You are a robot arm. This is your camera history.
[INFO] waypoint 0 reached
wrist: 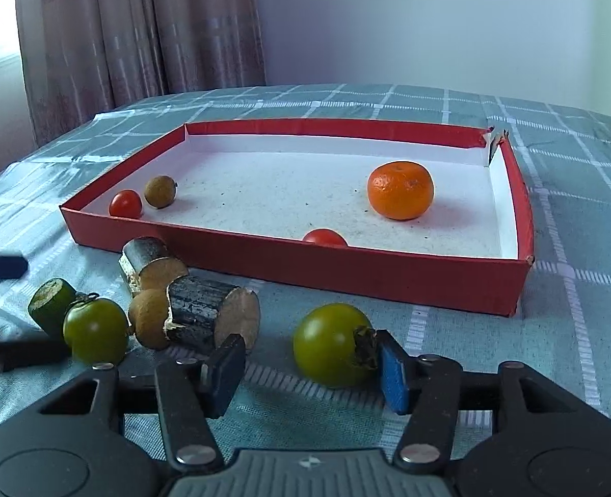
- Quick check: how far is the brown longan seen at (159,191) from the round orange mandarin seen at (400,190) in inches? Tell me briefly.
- Somewhere around 7.3 in.
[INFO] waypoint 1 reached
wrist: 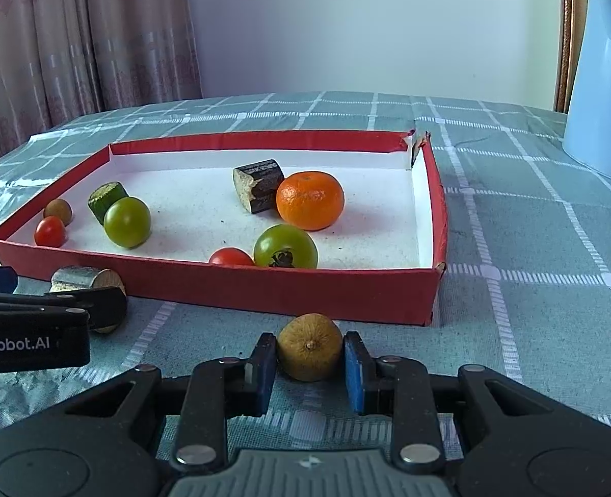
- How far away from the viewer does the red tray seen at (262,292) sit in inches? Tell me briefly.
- Around 7.2 in.
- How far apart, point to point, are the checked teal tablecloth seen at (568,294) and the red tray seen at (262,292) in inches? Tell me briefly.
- About 7.0 in apart.
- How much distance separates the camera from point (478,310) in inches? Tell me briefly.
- 7.2 in.
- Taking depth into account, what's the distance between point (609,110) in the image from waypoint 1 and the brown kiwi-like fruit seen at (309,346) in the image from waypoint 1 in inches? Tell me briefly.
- Just about 16.6 in.
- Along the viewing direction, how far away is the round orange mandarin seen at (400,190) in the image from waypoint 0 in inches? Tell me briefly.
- Around 9.4 in.
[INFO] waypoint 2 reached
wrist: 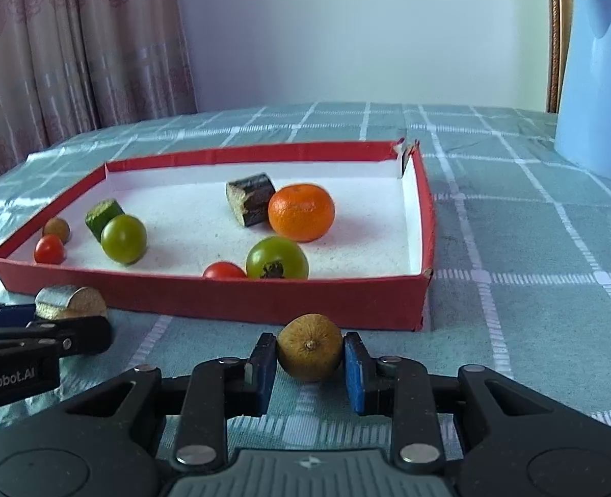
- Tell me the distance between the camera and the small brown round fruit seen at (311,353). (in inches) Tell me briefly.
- 5.2 in from the camera.
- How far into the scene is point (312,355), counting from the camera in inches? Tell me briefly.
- It's about 5.2 in away.
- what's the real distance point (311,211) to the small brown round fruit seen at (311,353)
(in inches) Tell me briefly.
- ~5.1 in
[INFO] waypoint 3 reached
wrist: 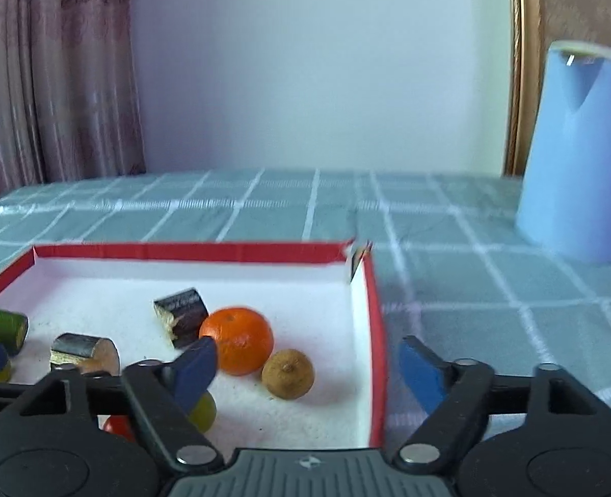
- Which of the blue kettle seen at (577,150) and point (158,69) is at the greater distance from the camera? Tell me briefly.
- Point (158,69) is more distant.
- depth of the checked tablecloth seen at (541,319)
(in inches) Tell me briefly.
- Roughly 10.0 in from the viewpoint.
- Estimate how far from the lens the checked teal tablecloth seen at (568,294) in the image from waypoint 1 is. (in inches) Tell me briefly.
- Somewhere near 7.3 in.
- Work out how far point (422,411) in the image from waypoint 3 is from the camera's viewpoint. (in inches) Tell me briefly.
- Maybe 7.5 in.
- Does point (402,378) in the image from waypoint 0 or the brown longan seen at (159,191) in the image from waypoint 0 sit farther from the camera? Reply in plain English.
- The brown longan seen at (159,191) in the image from waypoint 0, by depth.
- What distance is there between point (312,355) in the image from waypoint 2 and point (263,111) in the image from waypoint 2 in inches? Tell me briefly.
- Straight line: 22.3 in.
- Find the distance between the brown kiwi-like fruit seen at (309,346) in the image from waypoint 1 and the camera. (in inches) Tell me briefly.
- I'd estimate 5.3 in.
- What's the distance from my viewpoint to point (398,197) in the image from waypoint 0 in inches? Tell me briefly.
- I'd estimate 9.5 in.
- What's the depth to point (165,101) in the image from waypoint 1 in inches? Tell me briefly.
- Maybe 49.4 in.
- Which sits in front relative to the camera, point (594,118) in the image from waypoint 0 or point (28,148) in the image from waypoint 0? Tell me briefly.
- I'd say point (594,118) in the image from waypoint 0.
